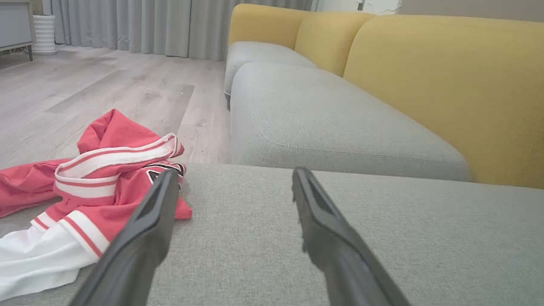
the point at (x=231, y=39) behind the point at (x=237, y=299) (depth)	2616 mm
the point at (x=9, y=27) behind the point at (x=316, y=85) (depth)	827 mm
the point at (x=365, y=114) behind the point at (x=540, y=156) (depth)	176 mm
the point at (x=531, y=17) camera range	1039 mm
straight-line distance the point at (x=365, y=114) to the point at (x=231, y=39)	2313 mm
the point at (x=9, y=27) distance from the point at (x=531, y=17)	3100 mm
